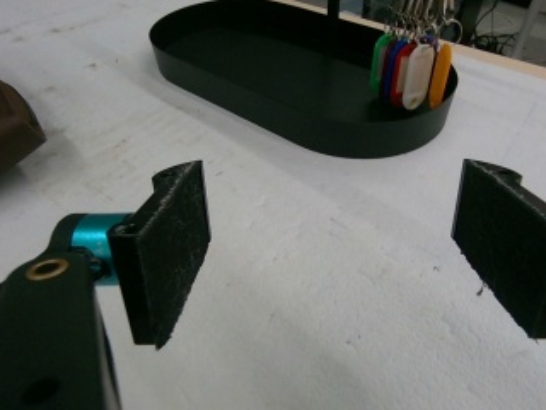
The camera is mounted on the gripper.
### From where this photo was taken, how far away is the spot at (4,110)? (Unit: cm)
23.9 cm

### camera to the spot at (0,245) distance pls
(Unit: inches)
8.7 in

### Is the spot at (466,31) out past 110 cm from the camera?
Yes

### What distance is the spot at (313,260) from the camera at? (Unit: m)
0.198 m

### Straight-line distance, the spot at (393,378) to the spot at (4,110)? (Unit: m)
0.267 m

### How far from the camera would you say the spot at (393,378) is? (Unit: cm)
15.3 cm

